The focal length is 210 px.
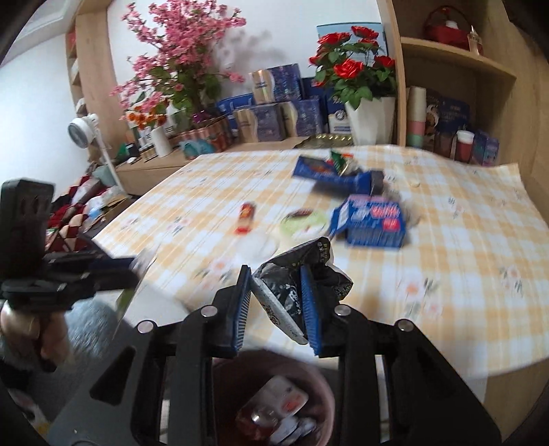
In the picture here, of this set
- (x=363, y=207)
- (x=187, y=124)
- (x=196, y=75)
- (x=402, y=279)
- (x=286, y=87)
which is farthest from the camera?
(x=187, y=124)

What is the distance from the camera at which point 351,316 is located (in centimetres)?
7.4

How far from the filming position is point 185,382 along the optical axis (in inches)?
1.73

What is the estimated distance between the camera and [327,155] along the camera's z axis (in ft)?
1.878

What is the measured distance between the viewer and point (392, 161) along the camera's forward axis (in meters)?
0.488

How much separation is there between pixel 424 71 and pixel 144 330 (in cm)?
102.8

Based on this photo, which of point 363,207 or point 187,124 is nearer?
point 363,207

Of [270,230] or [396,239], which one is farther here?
[270,230]

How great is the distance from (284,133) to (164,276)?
2.528 ft

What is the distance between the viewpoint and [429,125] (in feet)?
1.857

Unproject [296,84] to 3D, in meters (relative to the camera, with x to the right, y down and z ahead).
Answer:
(0.088, -0.538, 0.711)

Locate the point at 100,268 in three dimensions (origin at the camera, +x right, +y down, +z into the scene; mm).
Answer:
(-168, 47, 149)

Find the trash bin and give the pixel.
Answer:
(323, 388)

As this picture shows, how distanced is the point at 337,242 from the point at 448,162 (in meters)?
0.475

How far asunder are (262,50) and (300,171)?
2.883ft

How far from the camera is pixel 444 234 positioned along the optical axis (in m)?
0.261

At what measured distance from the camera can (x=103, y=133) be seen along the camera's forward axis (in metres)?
1.348

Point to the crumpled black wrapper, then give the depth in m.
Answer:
(295, 274), 0.115 m

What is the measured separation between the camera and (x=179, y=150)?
3.959 feet
